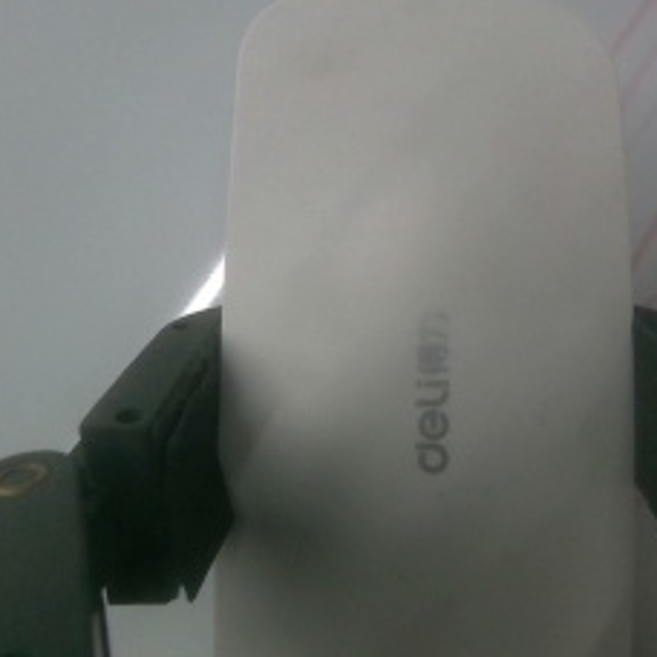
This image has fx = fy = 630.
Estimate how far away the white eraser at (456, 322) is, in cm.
9.2
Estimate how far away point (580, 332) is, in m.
0.09
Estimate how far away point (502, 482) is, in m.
0.09
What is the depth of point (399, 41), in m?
0.10
